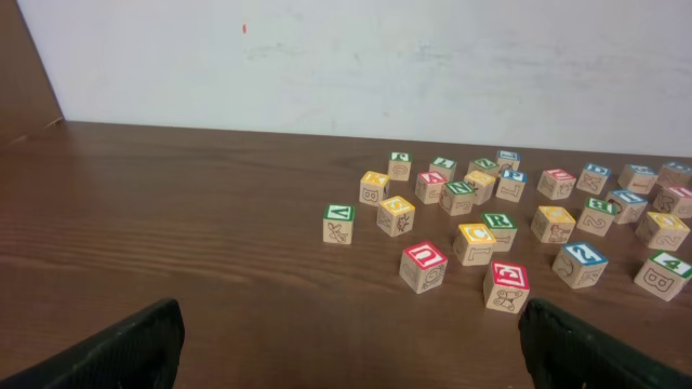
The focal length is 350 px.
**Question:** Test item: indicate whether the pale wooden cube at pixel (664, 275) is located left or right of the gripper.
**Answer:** right

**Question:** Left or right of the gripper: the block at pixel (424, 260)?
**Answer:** right

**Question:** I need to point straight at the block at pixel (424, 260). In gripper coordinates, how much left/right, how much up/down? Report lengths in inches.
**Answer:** right 2.7in / down 4.6in

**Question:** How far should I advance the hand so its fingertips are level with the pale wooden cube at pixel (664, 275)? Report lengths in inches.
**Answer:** around 7.2in

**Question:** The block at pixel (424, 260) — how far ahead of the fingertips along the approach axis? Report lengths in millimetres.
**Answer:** around 184mm

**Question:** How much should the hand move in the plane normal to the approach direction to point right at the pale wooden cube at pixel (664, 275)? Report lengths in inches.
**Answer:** right 11.3in / down 5.2in

